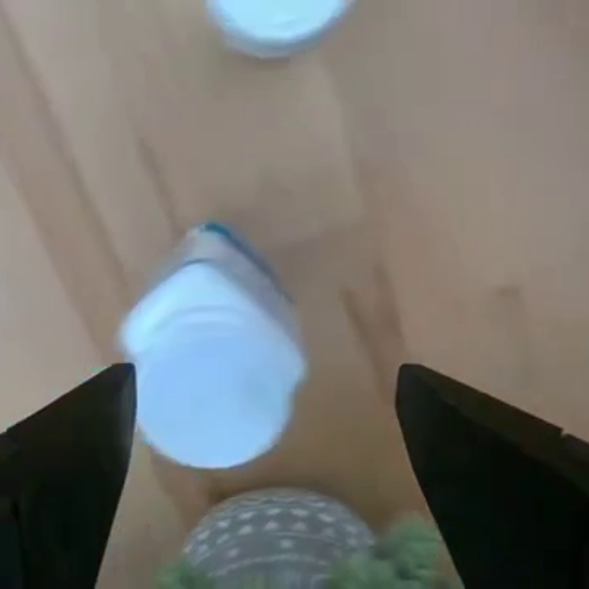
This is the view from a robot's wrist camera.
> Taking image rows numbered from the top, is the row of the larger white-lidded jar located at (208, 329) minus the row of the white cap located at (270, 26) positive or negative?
positive
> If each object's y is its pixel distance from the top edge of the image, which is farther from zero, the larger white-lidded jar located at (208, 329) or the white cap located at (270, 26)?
the larger white-lidded jar
